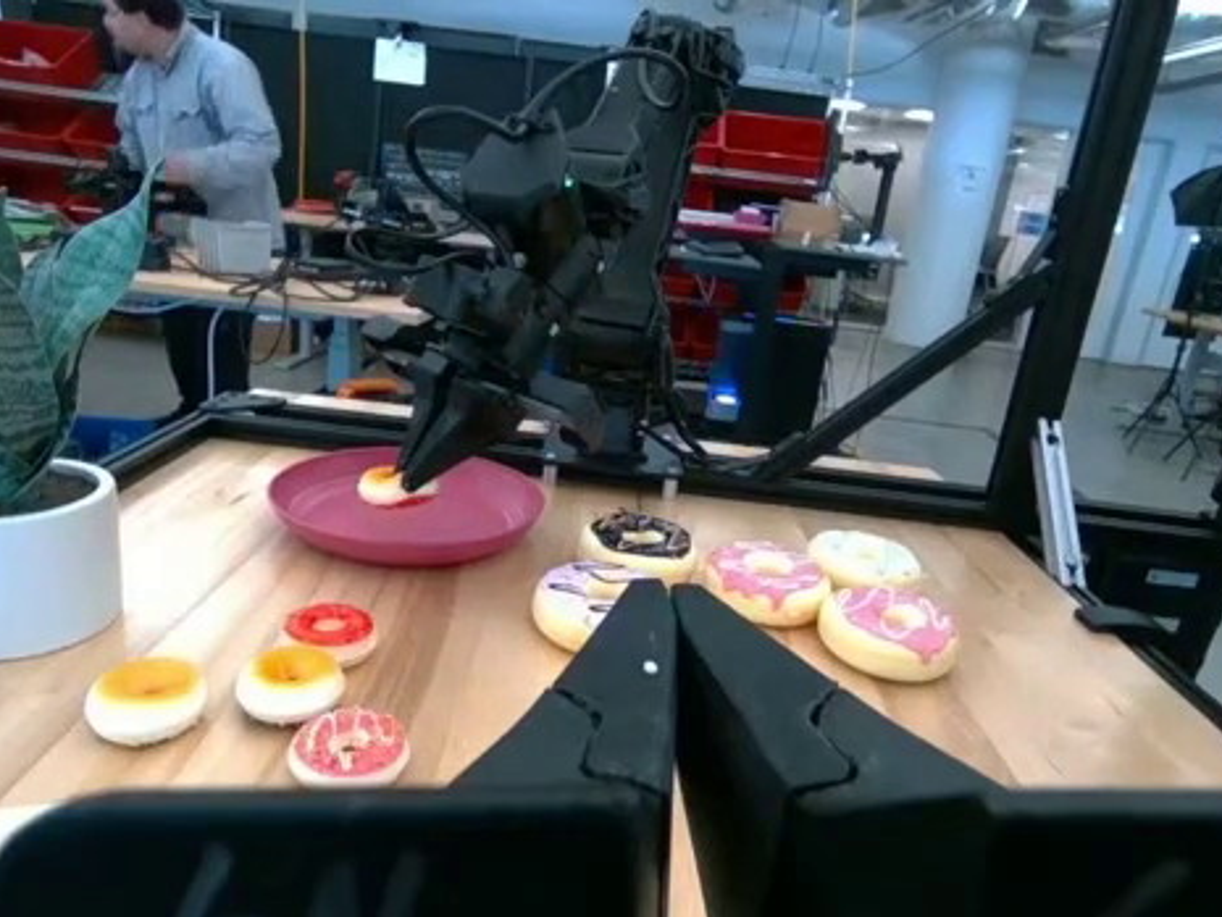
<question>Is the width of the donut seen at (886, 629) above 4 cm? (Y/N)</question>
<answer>Y</answer>
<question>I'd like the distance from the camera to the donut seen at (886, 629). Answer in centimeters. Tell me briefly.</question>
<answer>It's about 49.4 cm away.</answer>
